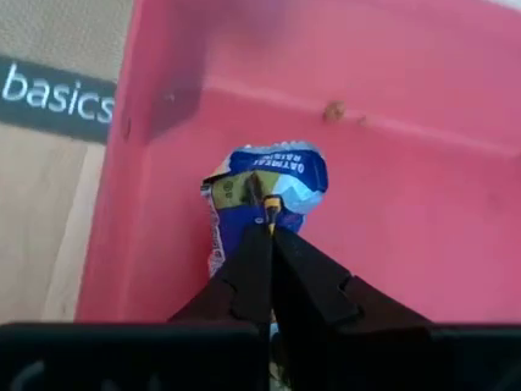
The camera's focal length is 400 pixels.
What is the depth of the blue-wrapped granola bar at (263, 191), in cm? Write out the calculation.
Real size ≈ 3.5 cm
Endpoints: (211, 218), (324, 161)
Size in the image = √((324 − 211)² + (218 − 161)²) = 127 px
Distance = focal length × real size ÷ size in the image = 400 × 3.5 ÷ 127 = 11.0 cm
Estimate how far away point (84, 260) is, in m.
0.127
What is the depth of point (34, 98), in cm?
13.6
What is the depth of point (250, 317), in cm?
5.9
